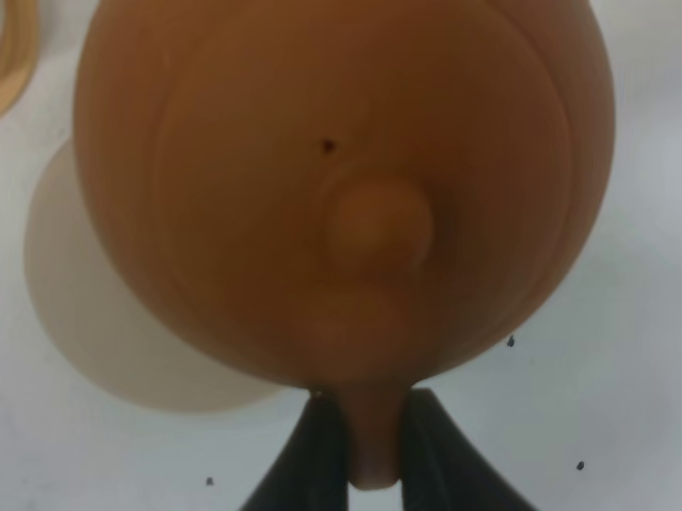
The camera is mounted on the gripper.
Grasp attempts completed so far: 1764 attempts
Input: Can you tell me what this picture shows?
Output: A close view from above of a rounded, brownish-orange object that looks like a lidded teapot, on a pale surface with dark gripper fingers at the bottom edge.
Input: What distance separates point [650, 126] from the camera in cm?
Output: 25.7 cm
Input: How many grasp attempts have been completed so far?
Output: 1764 attempts have been completed so far.
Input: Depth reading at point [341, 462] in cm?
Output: 10.0 cm
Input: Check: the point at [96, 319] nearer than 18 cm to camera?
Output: no
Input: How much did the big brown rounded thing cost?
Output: Can't tell from the photo.
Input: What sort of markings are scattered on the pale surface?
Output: Small dark specks.
